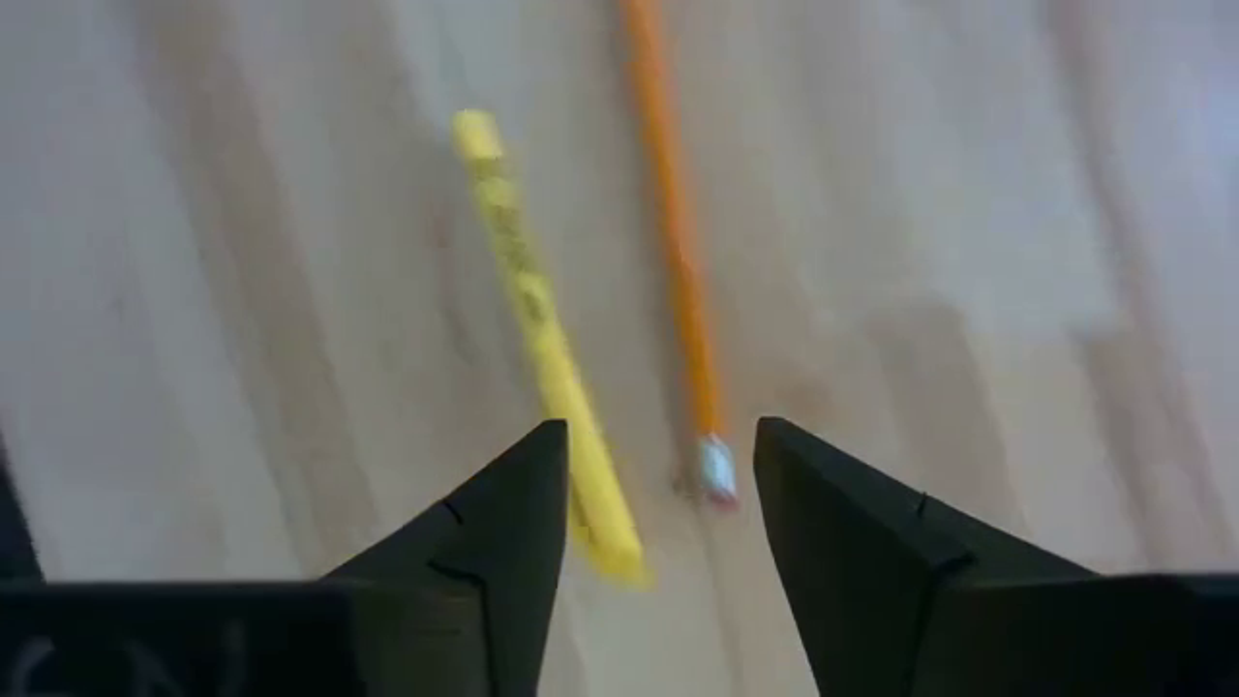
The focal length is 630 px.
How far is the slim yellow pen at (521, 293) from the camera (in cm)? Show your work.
True size ≈ 13.5 cm
Edge pixels: (458, 112), (621, 580)
Apparent size = sqrt((621 - 458)^2 + (580 - 112)^2) = 496 px
Depth = focal length * true size / apparent size = 630 * 13.5 / 496 = 17.1 cm
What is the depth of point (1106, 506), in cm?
18.0
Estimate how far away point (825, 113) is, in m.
0.177
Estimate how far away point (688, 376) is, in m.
0.177
